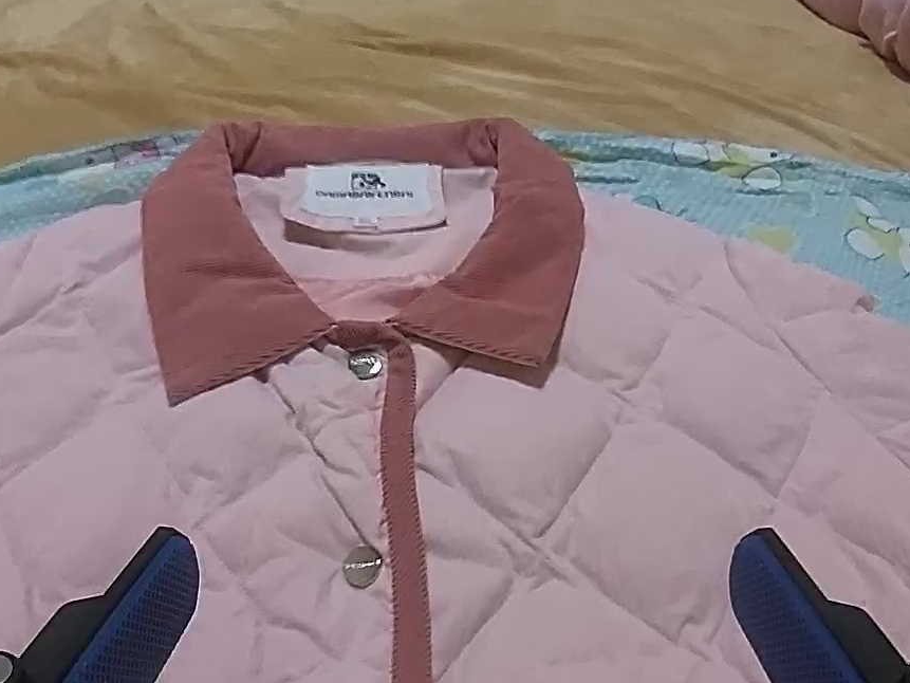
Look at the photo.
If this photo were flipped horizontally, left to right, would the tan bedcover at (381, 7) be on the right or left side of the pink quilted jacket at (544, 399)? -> right
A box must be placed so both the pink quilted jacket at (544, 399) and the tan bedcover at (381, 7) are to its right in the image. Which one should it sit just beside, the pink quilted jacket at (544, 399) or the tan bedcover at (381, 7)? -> the tan bedcover
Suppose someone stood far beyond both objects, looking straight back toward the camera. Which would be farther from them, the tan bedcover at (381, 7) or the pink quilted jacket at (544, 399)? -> the pink quilted jacket
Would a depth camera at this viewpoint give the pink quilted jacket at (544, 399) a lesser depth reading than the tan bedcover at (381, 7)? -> yes
